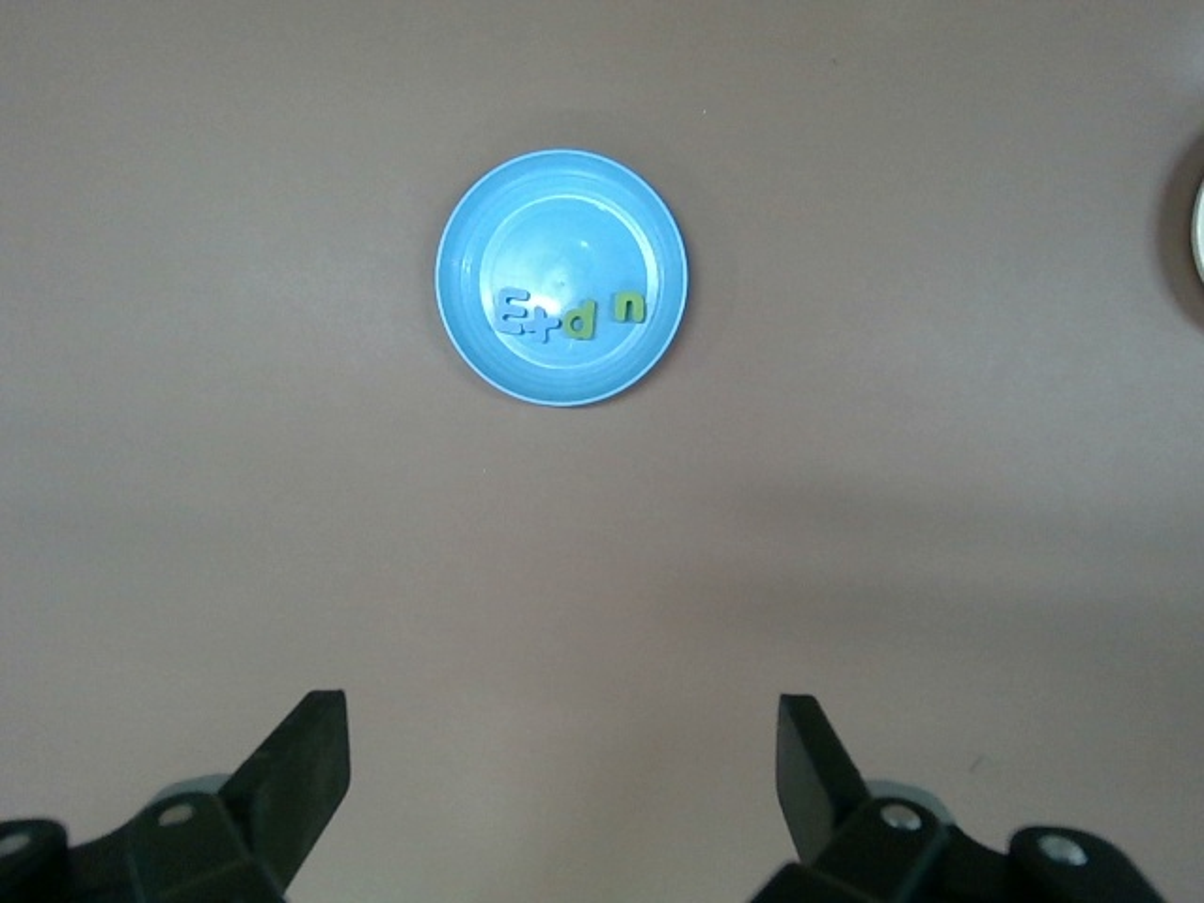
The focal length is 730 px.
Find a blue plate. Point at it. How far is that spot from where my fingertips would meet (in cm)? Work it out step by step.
Where the fingertips would meet: pixel (562, 735), depth: about 16.4 cm
Blue plate: pixel (561, 253), depth: about 59.4 cm
Ahead = object depth - fingertip depth = 59.4 - 16.4 = 43.0 cm
Right of the fingertips: about -2.8 cm
Down from the fingertips: about -23.0 cm
Straight-line distance = sqrt(ahead^2 + right^2 + down^2) = sqrt(43.0^2 + (-2.8)^2 + (-23.0)^2) = 48.8 cm
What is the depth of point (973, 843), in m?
0.106
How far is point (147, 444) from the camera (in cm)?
62.2
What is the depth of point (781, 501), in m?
0.614
